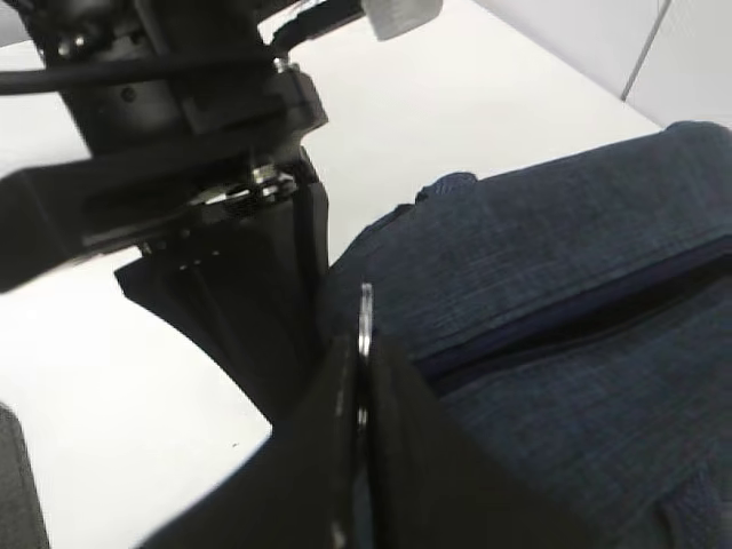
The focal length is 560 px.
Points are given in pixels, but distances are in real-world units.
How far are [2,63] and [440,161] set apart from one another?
496mm

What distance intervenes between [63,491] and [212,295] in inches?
9.34

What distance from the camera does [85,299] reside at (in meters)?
0.410

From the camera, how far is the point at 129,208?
0.134m

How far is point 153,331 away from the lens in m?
0.392

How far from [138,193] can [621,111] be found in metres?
0.560

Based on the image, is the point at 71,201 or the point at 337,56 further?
the point at 337,56

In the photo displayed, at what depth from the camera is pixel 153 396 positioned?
361 millimetres

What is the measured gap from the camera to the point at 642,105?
56.2 centimetres

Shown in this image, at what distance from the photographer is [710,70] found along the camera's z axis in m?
0.490

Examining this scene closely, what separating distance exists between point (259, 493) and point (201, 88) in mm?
106

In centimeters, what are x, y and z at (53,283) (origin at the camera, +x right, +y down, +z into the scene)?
(-23.3, 2.2, 41.8)

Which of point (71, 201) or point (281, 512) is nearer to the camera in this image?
point (281, 512)

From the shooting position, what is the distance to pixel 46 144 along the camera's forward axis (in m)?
0.527

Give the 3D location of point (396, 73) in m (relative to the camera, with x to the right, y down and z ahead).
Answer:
(0.031, -0.199, 0.621)

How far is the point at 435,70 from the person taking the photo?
2.060ft

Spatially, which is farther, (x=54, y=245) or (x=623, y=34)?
(x=623, y=34)

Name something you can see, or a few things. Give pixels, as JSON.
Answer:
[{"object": "ring", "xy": [365, 315]}]
